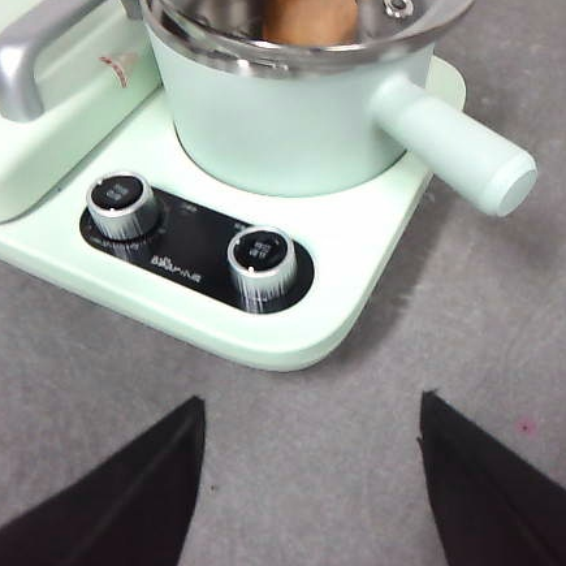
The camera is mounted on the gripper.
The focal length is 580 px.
Q: Does aligning the hand with the lid located at (x=289, y=16) involve moving right? (Y/N)
A: N
Q: What's the along-axis gap between the gripper tips and the lid located at (x=289, y=16)? No need to be exact.
A: about 22 centimeters
